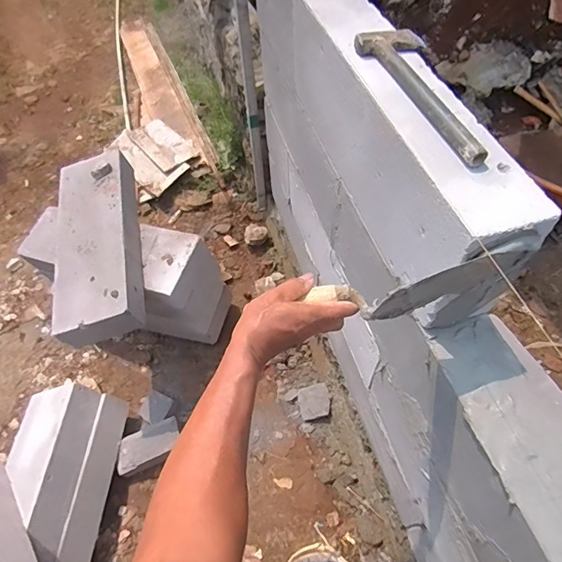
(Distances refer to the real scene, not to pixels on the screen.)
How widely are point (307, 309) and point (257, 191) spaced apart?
1.310 meters

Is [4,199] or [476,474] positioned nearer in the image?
[476,474]

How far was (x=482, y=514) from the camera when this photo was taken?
20.97 inches

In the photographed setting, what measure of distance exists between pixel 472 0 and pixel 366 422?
1491 millimetres

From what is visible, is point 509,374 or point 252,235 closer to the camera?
point 509,374

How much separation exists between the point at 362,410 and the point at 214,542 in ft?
2.486

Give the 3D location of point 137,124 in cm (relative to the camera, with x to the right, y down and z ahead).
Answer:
(-79.7, -86.9, 229.6)

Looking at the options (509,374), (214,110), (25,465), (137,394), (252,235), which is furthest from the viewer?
(214,110)

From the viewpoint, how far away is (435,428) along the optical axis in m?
0.608

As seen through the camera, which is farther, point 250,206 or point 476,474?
point 250,206

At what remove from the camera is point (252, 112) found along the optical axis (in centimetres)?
134.0

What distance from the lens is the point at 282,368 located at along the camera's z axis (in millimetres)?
1395

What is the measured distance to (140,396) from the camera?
54.87 inches

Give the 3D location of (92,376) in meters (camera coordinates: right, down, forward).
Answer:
(-0.650, 0.330, 1.434)

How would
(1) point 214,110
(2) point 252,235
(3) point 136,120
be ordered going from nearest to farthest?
(2) point 252,235, (1) point 214,110, (3) point 136,120

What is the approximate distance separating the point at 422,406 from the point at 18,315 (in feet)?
5.309

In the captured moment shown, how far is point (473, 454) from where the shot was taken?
1.687 feet

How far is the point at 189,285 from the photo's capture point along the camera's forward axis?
3.873 feet

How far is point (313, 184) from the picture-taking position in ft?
2.985

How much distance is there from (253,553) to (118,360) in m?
0.761

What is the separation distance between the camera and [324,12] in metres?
0.658

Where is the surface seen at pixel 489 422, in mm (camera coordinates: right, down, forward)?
(246, 167, 488)

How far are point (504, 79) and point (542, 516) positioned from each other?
152.6 centimetres
